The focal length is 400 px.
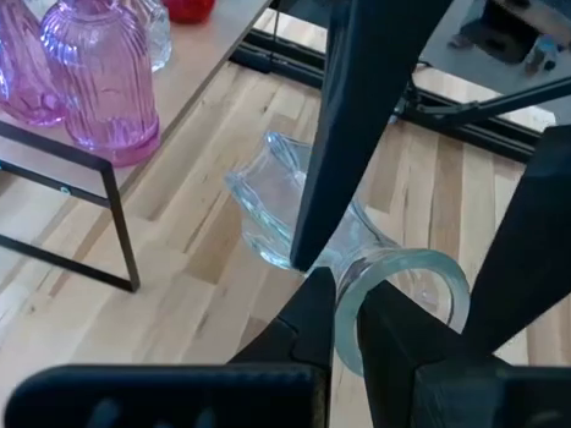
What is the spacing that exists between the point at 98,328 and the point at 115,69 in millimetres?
242

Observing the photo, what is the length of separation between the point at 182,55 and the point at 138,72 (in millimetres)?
147

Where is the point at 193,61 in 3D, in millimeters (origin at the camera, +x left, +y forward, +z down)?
(89, 394, -149)

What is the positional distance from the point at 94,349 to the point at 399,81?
378 millimetres

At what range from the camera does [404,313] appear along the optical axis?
75mm

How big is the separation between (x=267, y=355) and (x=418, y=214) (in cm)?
49.7

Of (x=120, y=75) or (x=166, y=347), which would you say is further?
(x=166, y=347)

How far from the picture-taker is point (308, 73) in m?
0.639

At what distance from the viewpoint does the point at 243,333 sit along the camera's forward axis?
39.5 cm

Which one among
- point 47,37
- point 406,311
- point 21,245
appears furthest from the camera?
point 21,245

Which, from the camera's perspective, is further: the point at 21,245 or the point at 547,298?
the point at 21,245

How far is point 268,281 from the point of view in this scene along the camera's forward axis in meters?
0.432

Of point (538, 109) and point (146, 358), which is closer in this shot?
point (146, 358)

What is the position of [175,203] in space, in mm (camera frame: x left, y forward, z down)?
(127, 471, -12)

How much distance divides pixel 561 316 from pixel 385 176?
0.284 m

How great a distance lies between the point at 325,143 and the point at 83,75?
226 millimetres

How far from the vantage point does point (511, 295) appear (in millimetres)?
96

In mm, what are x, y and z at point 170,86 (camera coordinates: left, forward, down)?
(104, 368, -116)

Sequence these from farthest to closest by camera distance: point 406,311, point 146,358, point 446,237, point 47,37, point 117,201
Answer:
point 446,237, point 146,358, point 117,201, point 47,37, point 406,311

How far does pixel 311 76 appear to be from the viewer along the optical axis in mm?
638

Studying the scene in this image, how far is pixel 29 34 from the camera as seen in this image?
0.265 m

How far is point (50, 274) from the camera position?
0.400 m

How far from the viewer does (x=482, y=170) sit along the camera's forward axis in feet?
1.960
